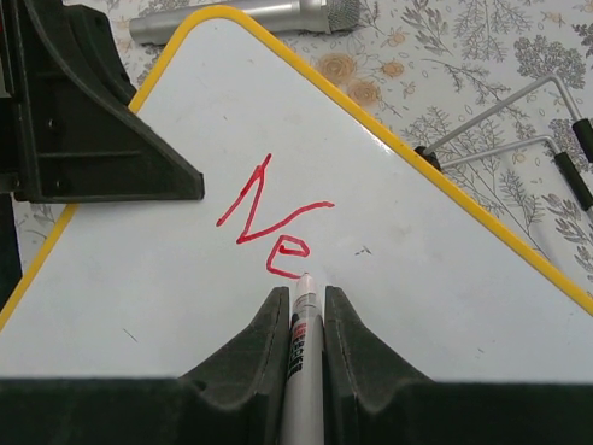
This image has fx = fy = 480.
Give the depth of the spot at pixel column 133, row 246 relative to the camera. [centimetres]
25.7cm.
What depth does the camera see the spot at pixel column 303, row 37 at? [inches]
19.2in.
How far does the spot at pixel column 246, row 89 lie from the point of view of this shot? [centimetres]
23.2cm.
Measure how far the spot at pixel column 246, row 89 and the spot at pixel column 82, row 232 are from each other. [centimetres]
12.1cm.
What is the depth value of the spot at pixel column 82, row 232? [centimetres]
26.4cm.
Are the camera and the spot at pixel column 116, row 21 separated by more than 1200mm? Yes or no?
No.
